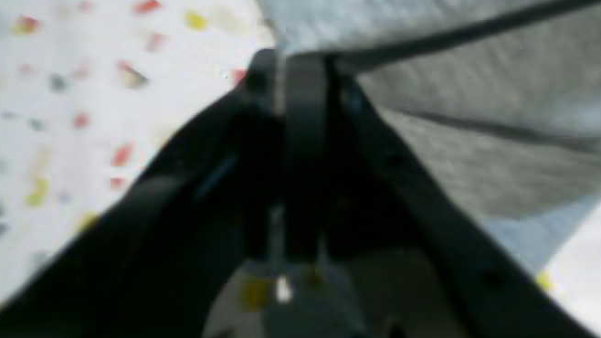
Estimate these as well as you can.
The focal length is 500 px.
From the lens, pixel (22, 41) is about 229 millimeters away.
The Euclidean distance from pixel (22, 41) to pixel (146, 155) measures 100 millimeters.
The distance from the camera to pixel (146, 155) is 189 millimeters.
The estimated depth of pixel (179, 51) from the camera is 194 millimeters.
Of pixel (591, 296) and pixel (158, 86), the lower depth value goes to pixel (591, 296).
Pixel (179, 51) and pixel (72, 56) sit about 57 millimeters from each other.
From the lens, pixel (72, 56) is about 215 millimeters away.
